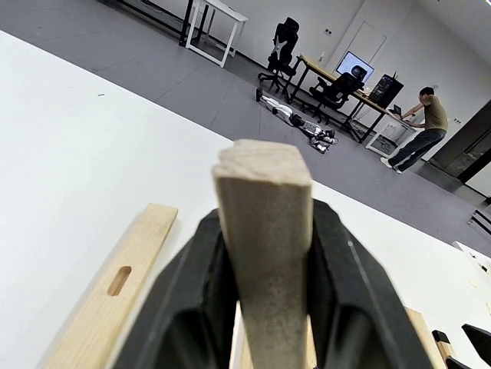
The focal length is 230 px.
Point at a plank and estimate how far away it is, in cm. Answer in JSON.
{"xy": [263, 181], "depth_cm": 5.6}
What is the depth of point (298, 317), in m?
0.074
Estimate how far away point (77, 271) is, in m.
0.229
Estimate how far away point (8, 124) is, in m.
0.314
